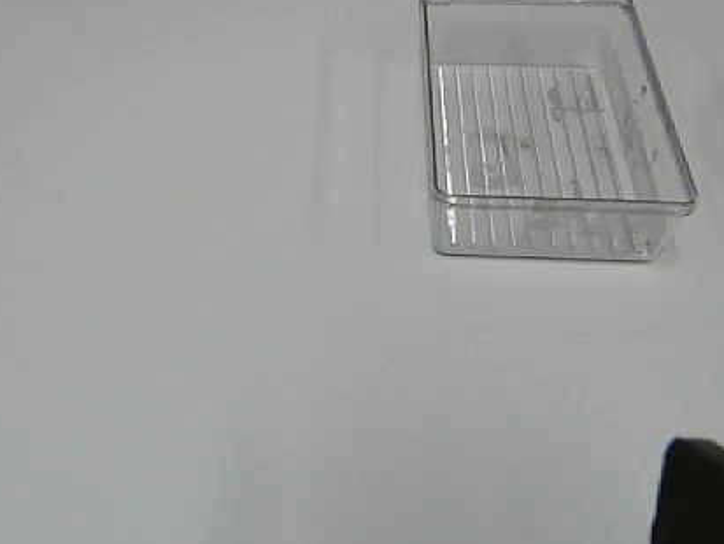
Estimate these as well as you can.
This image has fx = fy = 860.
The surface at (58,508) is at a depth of 0.368 m.
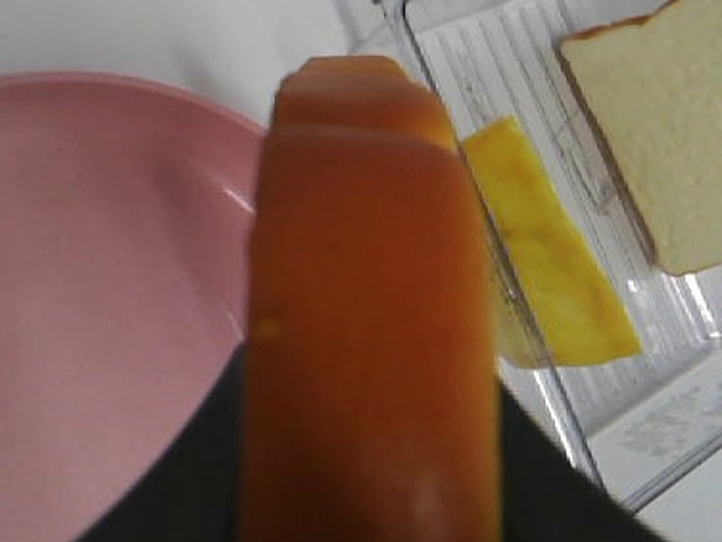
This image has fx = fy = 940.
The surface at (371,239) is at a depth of 0.075 m.
